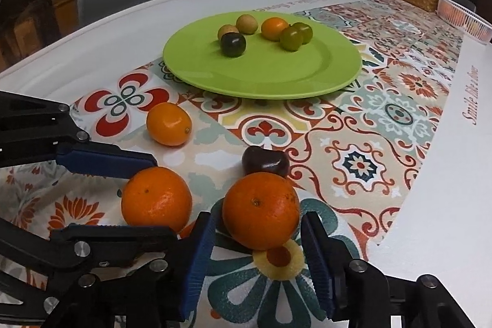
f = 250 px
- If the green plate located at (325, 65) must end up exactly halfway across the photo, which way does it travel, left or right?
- left
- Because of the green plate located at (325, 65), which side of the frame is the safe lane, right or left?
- left
